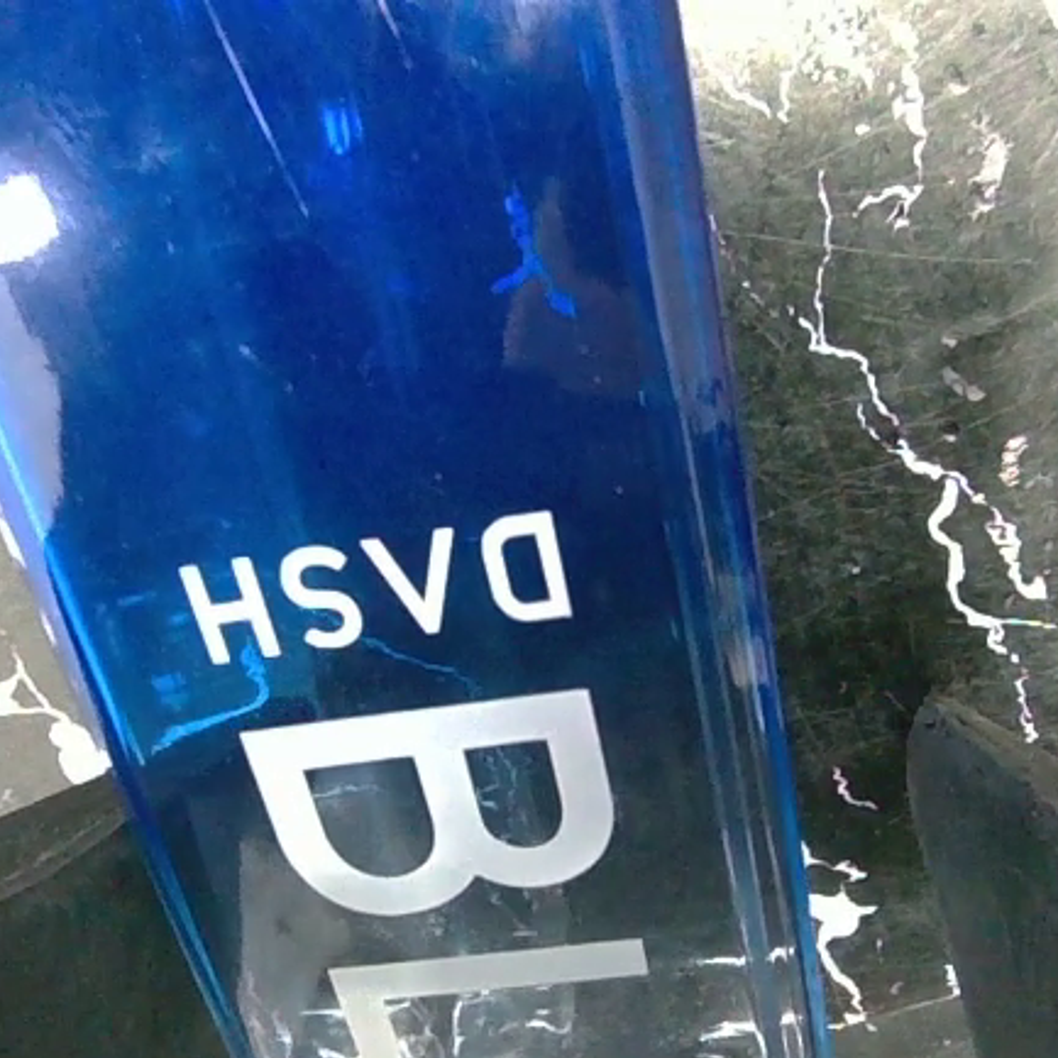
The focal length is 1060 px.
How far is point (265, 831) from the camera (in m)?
0.097
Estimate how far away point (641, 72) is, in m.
0.073
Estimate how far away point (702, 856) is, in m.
0.097
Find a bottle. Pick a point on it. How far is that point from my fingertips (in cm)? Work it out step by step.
Where the fingertips would meet: pixel (604, 722), depth ≈ 14.9 cm
Bottle: pixel (299, 233), depth ≈ 7.6 cm
Ahead = object depth - fingertip depth = 7.6 - 14.9 = -7.3 cm
Right of the fingertips ≈ -2.1 cm
Down from the fingertips ≈ -4.4 cm
Straight-line distance = √(ahead² + right² + down²) = √((-7.3)² + (-2.1)² + (-4.4)²) = 8.8 cm
